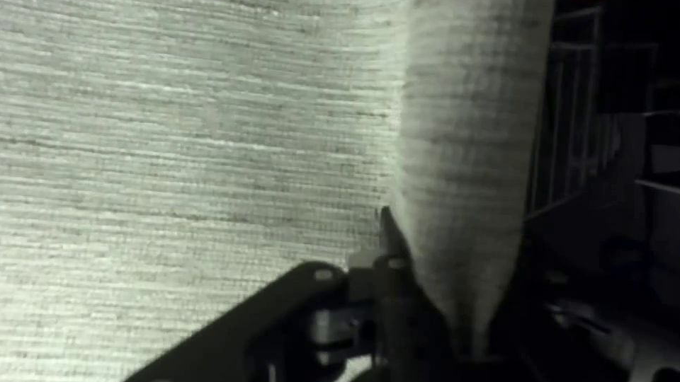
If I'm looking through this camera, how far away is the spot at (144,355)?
about 0.184m
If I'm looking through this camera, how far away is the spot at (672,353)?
about 0.104m
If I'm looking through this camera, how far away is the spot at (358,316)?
about 0.124m
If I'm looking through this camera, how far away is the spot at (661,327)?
about 0.107m
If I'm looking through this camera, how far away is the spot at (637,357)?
about 0.109m
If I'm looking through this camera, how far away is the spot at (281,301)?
about 0.111m
